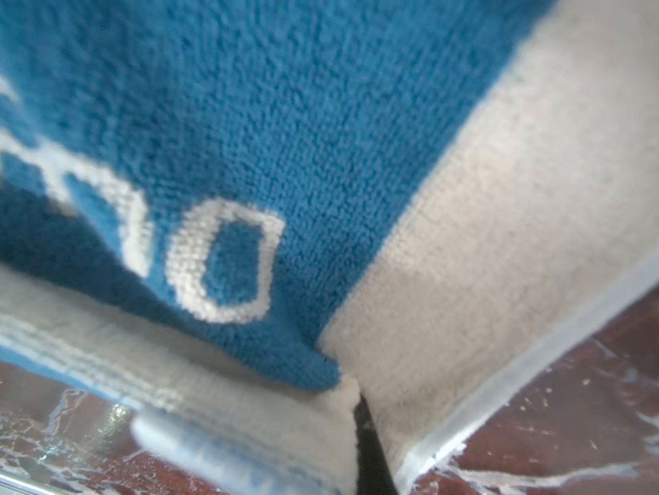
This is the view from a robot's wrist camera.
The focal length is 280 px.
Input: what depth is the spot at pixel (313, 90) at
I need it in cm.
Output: 5.2 cm
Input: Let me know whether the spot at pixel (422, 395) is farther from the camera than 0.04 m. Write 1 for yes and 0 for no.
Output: 1
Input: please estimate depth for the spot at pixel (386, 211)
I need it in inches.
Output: 2.6 in
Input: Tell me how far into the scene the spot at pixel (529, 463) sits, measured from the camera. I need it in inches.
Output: 4.1 in
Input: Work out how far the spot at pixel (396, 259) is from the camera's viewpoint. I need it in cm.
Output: 7.3 cm
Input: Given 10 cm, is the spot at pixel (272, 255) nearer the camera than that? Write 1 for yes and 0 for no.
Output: 1
